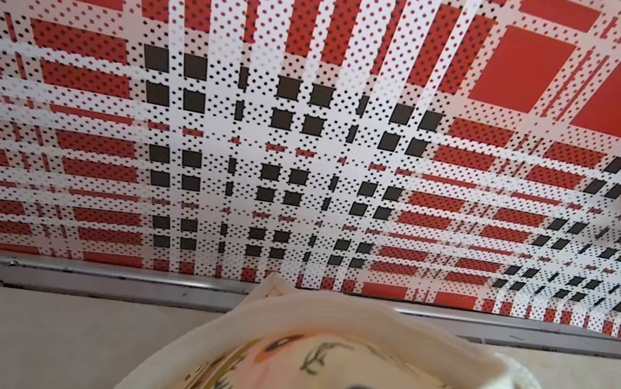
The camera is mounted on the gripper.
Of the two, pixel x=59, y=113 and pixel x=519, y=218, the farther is pixel x=519, y=218.
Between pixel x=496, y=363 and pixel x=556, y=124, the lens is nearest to pixel x=496, y=363.
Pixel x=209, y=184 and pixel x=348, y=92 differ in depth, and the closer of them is pixel x=348, y=92.
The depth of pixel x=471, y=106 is 38.7 centimetres.
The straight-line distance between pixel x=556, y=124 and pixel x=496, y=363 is 37.8 centimetres.
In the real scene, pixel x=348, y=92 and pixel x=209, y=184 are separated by 18.2 centimetres, point to point.
